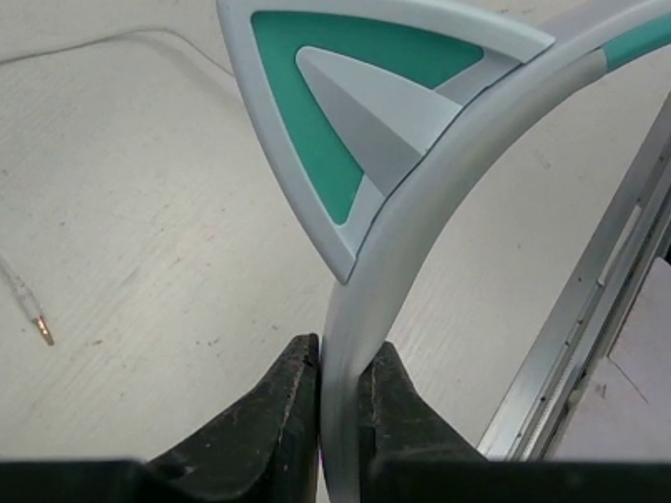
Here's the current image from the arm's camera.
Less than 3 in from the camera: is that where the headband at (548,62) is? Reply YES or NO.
NO.
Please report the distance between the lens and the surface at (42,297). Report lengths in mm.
That's 329 mm.
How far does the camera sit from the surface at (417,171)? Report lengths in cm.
That's 11.0 cm.
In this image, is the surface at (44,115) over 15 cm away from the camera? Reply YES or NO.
YES.
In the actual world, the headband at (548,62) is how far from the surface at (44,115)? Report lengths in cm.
Looks like 32.0 cm.
